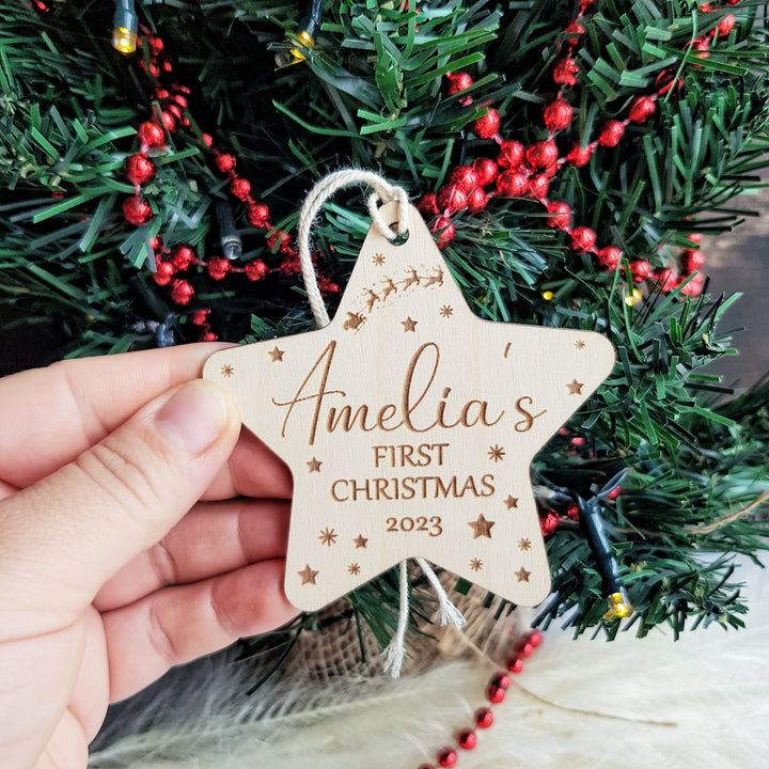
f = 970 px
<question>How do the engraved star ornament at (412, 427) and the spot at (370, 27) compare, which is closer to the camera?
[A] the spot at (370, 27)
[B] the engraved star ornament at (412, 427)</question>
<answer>A</answer>
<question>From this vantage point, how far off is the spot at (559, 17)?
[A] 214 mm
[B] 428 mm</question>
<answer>A</answer>
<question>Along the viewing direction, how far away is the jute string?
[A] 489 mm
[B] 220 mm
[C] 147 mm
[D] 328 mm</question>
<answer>B</answer>
